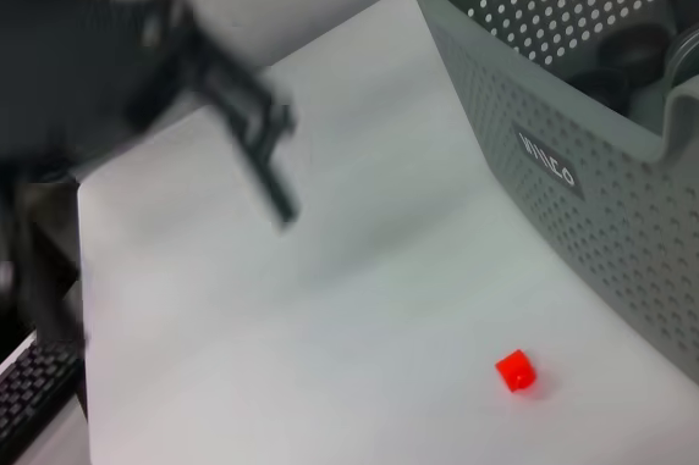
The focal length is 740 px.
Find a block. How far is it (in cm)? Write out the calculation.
Position in the image: (515, 372)
Edges: (507, 355), (527, 387)
Size in the image = √((527 − 507)² + (387 − 355)²) = 38 px
Physical size ≈ 1.8 cm
Distance = focal length × physical size / size in the image = 740 × 1.8 / 38 = 35.1 cm
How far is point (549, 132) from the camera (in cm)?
30.1
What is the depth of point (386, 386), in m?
0.41
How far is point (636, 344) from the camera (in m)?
0.36
